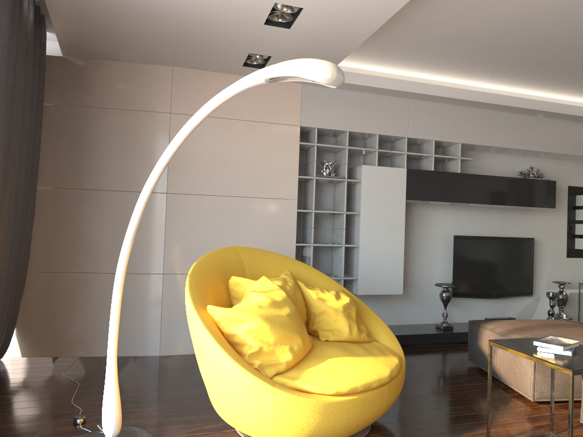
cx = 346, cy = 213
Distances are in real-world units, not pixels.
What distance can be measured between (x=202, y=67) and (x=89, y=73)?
0.93 metres

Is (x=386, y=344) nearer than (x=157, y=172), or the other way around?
(x=157, y=172)

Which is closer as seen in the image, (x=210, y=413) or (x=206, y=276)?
(x=206, y=276)

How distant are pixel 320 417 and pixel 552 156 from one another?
485 cm

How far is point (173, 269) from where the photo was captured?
170 inches

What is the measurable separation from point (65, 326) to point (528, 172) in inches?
194

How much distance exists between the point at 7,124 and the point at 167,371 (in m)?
2.06

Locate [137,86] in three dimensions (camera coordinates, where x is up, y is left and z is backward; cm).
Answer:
(109, 179, -429)

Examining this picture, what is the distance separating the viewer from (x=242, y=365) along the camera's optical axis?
227 cm

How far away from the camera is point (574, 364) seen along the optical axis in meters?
2.29

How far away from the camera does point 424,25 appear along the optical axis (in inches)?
148

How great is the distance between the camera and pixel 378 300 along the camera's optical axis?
17.7 feet

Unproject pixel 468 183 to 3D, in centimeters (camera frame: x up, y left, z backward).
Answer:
(32, -131, -536)

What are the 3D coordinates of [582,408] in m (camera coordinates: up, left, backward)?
(-1.17, -1.41, -3.01)

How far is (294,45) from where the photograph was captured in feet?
12.3

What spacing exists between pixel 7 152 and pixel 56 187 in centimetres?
116

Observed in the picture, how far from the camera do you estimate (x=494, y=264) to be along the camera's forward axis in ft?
18.9

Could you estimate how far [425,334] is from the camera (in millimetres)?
5041

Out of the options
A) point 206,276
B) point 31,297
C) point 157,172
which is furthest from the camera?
point 31,297

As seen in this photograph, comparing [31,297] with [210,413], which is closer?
[210,413]

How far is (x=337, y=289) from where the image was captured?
358cm

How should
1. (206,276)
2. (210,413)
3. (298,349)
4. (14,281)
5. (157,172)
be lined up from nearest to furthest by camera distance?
(157,172)
(298,349)
(206,276)
(210,413)
(14,281)

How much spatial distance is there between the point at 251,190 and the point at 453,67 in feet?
7.22
